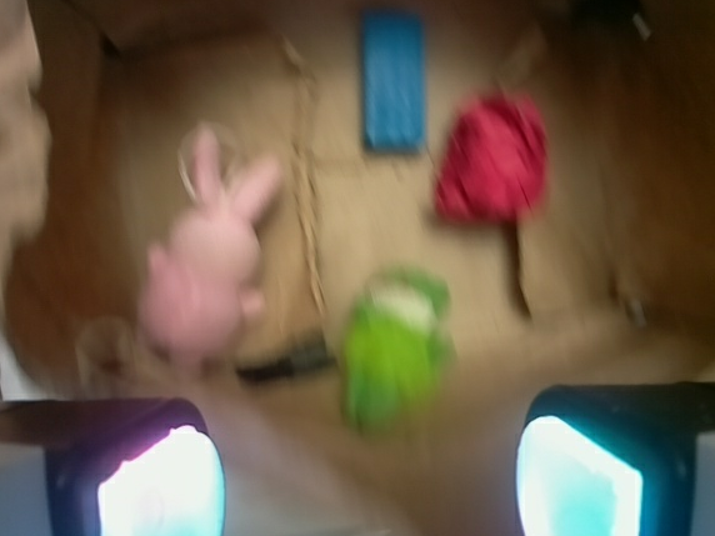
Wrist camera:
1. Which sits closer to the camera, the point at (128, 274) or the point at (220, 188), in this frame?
the point at (220, 188)
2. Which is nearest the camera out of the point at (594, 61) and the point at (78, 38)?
the point at (78, 38)
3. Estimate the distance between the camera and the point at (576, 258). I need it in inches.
8.5 in
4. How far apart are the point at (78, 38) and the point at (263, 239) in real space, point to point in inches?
4.9 in
